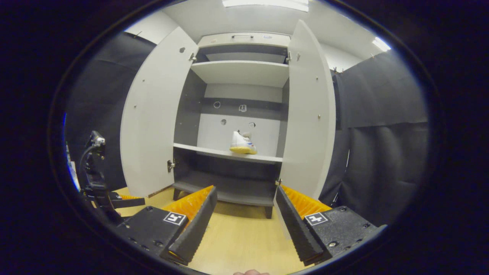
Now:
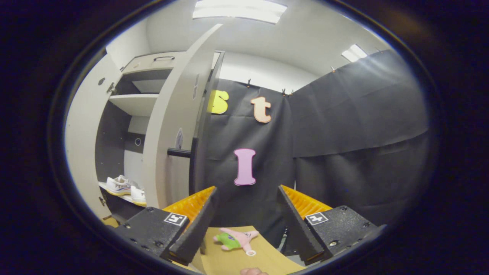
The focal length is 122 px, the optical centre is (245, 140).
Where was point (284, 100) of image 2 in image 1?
[336, 77]
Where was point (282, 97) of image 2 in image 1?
[334, 74]
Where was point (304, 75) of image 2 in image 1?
[348, 57]
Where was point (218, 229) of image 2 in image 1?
hidden
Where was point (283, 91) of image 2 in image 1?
[335, 69]
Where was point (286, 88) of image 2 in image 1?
[336, 66]
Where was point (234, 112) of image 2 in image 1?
hidden
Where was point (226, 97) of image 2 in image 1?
hidden
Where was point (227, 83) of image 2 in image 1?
hidden
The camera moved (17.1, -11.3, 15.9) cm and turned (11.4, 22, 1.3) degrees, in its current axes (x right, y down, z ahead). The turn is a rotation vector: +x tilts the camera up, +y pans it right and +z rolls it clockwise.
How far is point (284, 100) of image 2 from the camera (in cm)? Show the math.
Same point in image 1: (336, 77)
Lens distortion: too large to triangulate
Estimated depth: about 112.2 cm
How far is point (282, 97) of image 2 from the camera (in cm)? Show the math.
Same point in image 1: (334, 74)
Lens distortion: too large to triangulate
Estimated depth: about 113.3 cm
